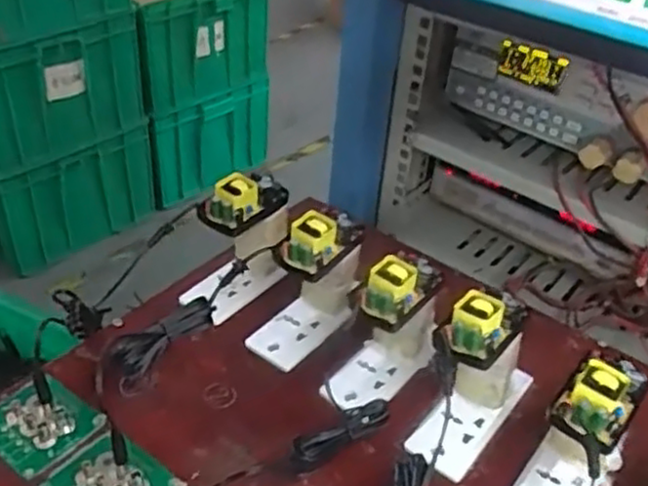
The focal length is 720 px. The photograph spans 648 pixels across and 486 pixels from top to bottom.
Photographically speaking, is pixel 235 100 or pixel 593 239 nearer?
pixel 593 239

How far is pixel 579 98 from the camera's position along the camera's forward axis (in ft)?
2.057

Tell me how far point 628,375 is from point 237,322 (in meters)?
0.292

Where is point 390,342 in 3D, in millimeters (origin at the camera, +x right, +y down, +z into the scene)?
(52, 77, 561)

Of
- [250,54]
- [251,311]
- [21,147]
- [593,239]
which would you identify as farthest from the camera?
[250,54]

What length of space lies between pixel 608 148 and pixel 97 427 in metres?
0.457

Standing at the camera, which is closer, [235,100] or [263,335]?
[263,335]

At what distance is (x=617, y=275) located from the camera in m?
0.697

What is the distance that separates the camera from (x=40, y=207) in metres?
1.689

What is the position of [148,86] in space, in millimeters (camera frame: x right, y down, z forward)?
(-422, -377, 1742)

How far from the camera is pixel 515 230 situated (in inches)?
30.31

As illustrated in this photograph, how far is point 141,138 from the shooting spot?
5.893ft

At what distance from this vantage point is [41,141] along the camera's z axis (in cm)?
164.7

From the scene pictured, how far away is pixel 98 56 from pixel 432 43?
1.115 m

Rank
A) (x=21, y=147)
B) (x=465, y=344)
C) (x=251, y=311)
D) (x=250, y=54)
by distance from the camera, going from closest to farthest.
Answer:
1. (x=465, y=344)
2. (x=251, y=311)
3. (x=21, y=147)
4. (x=250, y=54)

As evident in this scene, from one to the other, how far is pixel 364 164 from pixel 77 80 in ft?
3.534

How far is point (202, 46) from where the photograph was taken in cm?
186.2

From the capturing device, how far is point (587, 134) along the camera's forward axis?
2.095 feet

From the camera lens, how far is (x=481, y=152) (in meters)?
0.677

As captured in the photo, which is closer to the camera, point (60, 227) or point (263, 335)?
point (263, 335)

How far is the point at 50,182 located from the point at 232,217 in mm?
1224

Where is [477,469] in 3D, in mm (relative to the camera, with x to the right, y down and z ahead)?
(105, 155, 495)
